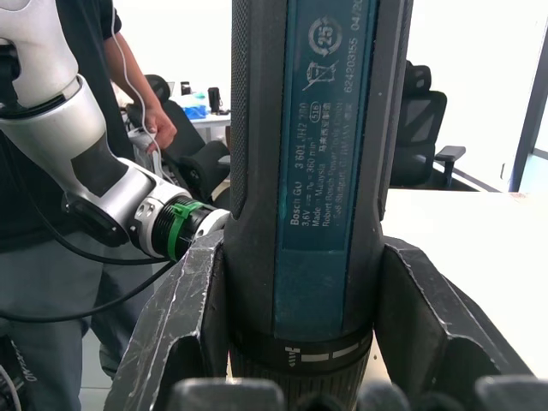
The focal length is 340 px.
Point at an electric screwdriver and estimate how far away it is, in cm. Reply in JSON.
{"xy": [318, 64], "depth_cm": 5.9}
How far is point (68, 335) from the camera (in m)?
0.587
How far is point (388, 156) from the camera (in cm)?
6.7
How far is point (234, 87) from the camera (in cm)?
6.7
